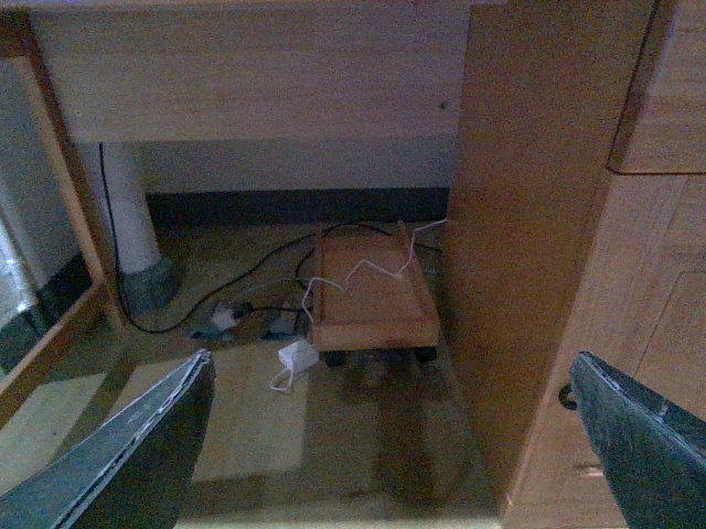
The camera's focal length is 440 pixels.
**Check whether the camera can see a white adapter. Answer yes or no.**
Yes

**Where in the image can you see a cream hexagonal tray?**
This image doesn't seem to have a cream hexagonal tray in it.

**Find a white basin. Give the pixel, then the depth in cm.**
This photo doesn't show any white basin.

